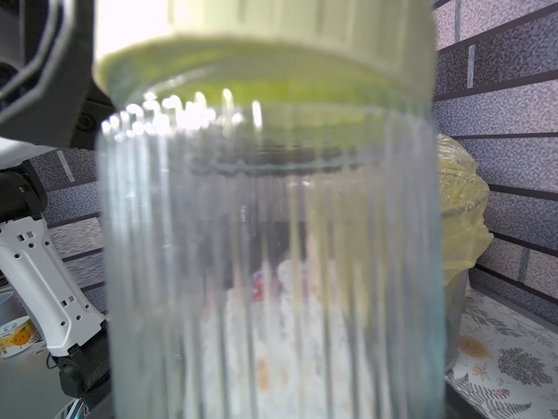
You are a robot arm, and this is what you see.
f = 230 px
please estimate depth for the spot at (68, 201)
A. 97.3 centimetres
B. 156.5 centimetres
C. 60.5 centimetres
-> C
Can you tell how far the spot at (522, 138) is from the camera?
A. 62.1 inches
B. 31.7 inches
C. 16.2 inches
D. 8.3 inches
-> C
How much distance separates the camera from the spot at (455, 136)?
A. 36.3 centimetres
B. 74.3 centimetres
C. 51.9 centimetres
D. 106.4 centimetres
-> C
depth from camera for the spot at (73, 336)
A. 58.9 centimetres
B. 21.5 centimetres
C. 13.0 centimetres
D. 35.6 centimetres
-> D
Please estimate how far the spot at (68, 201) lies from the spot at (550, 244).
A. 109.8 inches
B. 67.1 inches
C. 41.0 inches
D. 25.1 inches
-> C
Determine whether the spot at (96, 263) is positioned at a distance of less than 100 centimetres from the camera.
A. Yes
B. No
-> A
